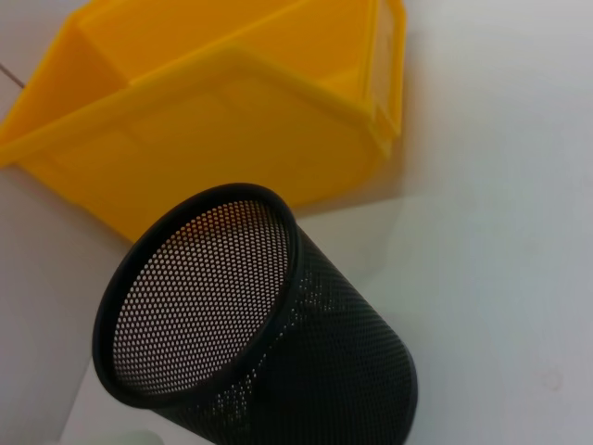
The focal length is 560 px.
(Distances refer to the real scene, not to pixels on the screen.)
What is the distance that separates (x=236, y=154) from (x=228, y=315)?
0.331 ft

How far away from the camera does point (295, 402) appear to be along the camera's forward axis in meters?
0.174

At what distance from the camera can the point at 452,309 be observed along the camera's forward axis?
0.808 feet

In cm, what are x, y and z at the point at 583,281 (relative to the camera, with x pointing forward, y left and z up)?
(22.3, -11.5, -2.2)

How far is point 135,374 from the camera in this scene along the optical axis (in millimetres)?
193

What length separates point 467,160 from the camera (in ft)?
0.955

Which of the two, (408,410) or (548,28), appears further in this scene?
(548,28)

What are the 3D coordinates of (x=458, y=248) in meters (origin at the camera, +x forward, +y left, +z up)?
(0.263, -0.078, -0.011)

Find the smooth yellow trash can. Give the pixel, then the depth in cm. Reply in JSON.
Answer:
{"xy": [233, 111], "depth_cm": 26.7}

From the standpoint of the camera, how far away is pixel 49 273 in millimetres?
347

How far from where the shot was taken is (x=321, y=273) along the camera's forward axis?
18.2cm

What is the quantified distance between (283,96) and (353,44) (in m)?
0.138

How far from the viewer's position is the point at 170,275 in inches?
8.68

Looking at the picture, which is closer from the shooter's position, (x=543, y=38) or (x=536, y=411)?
(x=536, y=411)

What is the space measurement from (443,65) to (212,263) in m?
0.208

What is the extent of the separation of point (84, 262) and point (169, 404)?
233 mm

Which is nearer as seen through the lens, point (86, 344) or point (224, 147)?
point (224, 147)

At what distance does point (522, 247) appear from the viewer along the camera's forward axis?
0.806ft
